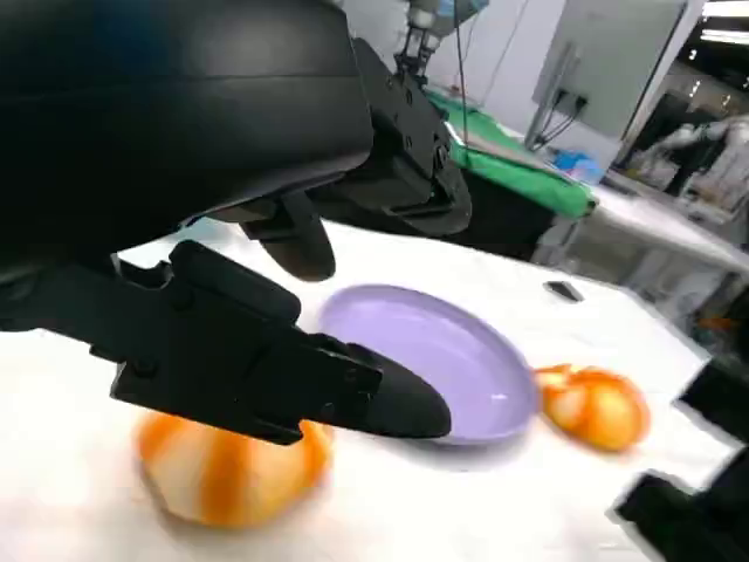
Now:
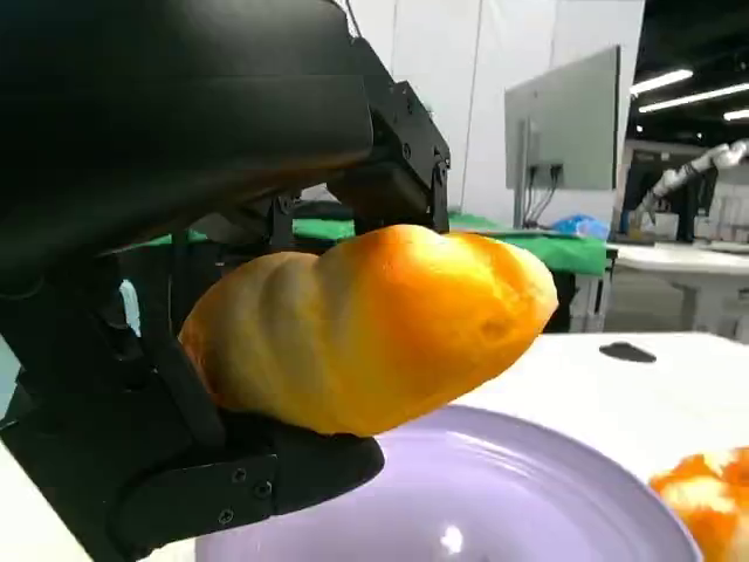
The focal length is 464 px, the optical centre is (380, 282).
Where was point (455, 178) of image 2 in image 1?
[487, 72]
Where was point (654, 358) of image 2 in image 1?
[580, 300]
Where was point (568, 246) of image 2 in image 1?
[558, 188]
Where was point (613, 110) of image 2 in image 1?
[655, 62]
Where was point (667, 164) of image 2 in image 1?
[689, 117]
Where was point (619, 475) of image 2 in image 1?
[517, 365]
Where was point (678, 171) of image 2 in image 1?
[695, 128]
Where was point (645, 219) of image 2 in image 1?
[646, 164]
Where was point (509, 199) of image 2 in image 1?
[531, 111]
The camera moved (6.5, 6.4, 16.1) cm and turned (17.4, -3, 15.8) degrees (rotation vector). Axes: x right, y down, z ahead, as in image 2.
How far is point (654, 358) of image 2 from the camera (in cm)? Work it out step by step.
Same point in image 1: (580, 300)
Lens distortion: small
With the camera's turn undone = (580, 300) rotated by (-17.4, 3, -15.8) degrees = (636, 383)
Shift in y = 383 - 358 = 25 px
Pixels from centre = 383 - 282 = 101 px
Depth = (focal length · move down - pixels from centre · move ahead) / shift = (464 · 6.4 - 101 · 16.1) / 25 = (2969.6 - 1626.1) / 25 = 1343.5 / 25 = 53.7 cm
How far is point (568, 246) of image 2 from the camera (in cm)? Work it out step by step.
Same point in image 1: (558, 188)
Lens distortion: small
With the camera's turn undone = (558, 188) rotated by (-17.4, 3, -15.8) degrees = (567, 280)
Shift in y = 280 - 246 = 34 px
Pixels from centre = 280 - 282 = -2 px
Depth = (focal length · move down - pixels from centre · move ahead) / shift = (464 · 6.4 - (-2) · 16.1) / 34 = (2969.6 - (-32.2)) / 34 = 3001.8 / 34 = 88.3 cm
